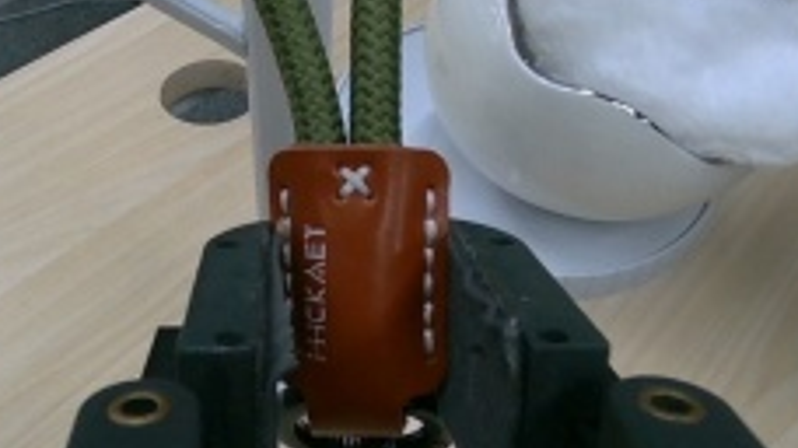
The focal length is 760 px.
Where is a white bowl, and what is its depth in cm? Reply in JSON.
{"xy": [558, 145], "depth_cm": 24.4}
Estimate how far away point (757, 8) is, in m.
0.23
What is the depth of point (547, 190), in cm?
26.5
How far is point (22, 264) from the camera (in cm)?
30.3
